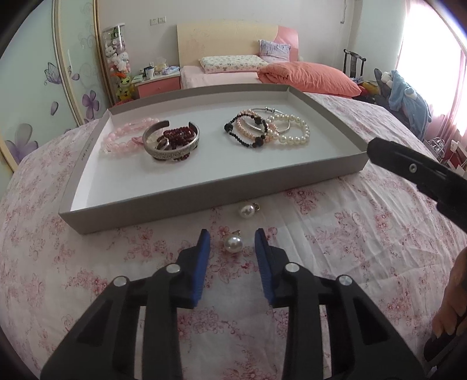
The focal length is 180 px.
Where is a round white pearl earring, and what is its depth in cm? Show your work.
Position in the image: (232, 242)
Opposite edges: (224, 245), (242, 240)
Size in pixels = sqrt((242 - 224)^2 + (245 - 240)^2) = 19 px
Physical size: about 1.3 cm
Distance from the camera = focal length * physical size / size in pixels = 180 * 1.3 / 19 = 12.3 cm
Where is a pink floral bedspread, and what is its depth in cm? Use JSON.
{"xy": [367, 224], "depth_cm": 13.6}
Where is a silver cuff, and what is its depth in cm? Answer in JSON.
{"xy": [161, 155], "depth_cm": 16.9}
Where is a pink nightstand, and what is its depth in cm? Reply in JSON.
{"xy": [163, 83], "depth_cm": 143.2}
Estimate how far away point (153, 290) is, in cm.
6.0
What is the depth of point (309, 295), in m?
0.058
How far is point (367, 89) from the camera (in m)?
1.421
